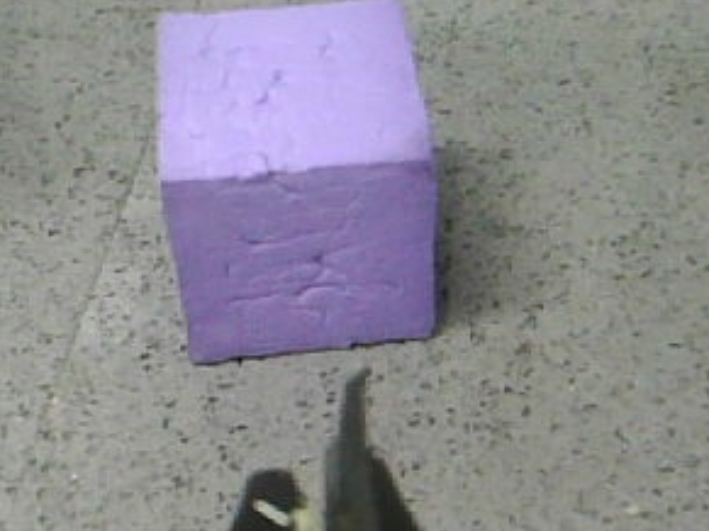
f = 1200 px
### Any idea how far the surface at (373, 237) is from the surface at (391, 10)?
approximately 0.058 m

### How far is the surface at (373, 237) from where the picture was taken?
approximately 0.262 m

### From the camera, how far is the surface at (305, 103)?
approximately 0.259 m

### Work out how far the surface at (15, 388) is from the camera's viewpoint.
approximately 0.283 m

### Tell me the distance from the viewpoint to the surface at (179, 169).
approximately 0.245 m

### please estimate depth for the surface at (257, 6)
approximately 0.388 m

